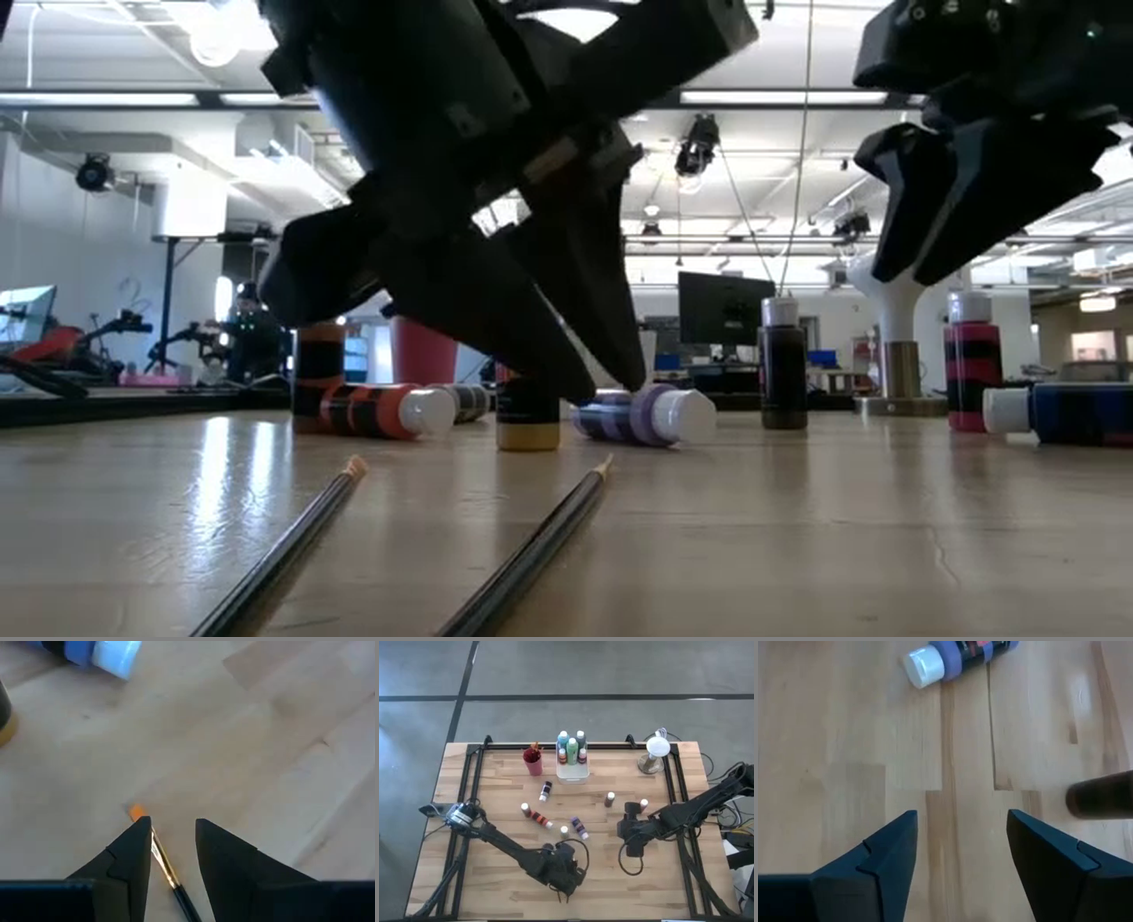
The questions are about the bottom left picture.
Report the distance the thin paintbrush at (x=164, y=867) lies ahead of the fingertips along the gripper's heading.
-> 18 millimetres.
